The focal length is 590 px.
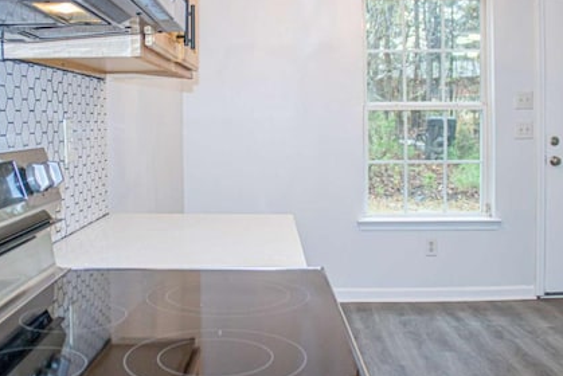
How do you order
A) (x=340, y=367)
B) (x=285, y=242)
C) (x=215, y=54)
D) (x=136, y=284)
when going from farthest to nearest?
1. (x=215, y=54)
2. (x=285, y=242)
3. (x=136, y=284)
4. (x=340, y=367)

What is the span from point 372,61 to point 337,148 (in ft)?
2.05

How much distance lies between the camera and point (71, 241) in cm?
164

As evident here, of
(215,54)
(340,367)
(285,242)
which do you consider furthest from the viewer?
(215,54)

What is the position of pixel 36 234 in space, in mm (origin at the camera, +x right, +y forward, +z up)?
(-487, 1164, -92)

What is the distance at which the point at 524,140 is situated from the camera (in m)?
3.83

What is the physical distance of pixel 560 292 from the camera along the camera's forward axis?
3932 mm

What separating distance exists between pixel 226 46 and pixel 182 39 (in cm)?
203

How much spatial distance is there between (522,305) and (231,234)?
105 inches

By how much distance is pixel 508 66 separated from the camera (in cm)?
378

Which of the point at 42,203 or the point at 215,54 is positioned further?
the point at 215,54

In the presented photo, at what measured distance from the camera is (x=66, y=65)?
5.20 ft

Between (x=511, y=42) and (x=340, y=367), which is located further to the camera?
(x=511, y=42)

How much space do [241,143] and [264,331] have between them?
2.93 metres

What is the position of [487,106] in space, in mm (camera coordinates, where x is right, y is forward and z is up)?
(1337, 3845, 532)

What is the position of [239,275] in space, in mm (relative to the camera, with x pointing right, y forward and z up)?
(-89, 1255, -185)

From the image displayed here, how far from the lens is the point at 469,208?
3.97 metres

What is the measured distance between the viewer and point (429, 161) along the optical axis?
390 centimetres

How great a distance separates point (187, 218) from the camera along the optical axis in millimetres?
2086

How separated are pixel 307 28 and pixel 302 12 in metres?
0.10

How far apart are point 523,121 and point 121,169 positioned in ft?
8.84

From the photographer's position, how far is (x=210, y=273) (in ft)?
4.19

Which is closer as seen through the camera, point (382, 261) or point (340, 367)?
point (340, 367)
